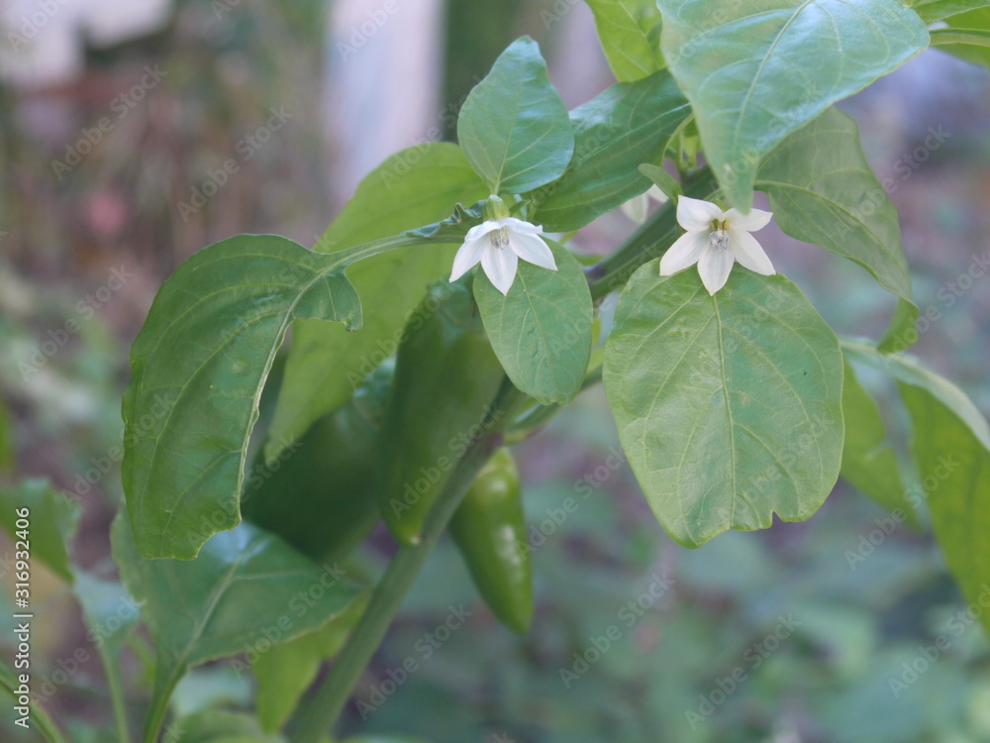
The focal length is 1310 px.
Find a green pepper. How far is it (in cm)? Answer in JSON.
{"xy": [436, 405], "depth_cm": 36.3}
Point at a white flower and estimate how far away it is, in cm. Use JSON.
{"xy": [716, 243], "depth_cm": 31.1}
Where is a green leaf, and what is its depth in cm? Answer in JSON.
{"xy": [213, 380], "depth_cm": 31.1}
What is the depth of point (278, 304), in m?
0.322
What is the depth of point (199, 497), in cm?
31.0
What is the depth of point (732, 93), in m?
0.270
